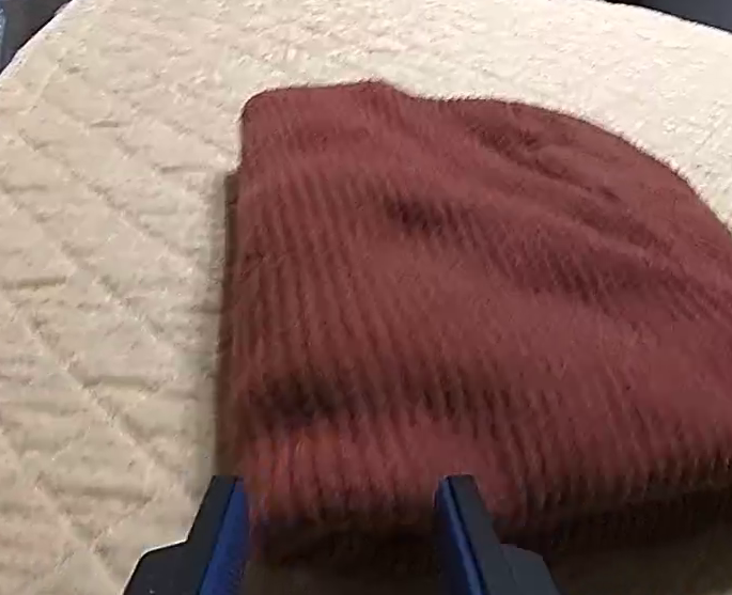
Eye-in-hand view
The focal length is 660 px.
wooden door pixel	Not in frame
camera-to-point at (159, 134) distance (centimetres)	31
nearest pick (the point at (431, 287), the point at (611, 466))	point at (611, 466)
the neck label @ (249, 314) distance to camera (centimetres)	Not in frame
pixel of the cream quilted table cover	(5, 335)
